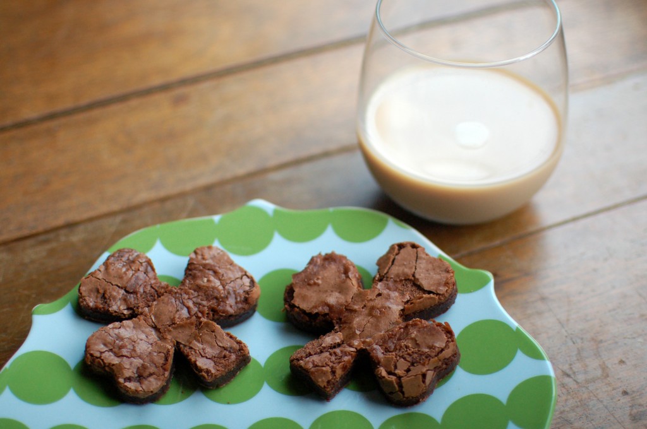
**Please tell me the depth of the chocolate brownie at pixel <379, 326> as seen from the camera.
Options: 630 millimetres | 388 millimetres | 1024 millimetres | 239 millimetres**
388 millimetres

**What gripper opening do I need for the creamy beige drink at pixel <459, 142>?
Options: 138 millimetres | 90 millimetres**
90 millimetres

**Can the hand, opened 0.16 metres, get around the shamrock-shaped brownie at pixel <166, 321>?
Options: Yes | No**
Yes

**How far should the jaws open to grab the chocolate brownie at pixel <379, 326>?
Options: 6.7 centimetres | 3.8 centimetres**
6.7 centimetres

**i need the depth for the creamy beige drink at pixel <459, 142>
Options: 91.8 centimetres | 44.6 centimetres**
44.6 centimetres

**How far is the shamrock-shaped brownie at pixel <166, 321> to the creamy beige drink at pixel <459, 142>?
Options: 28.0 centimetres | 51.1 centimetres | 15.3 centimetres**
15.3 centimetres

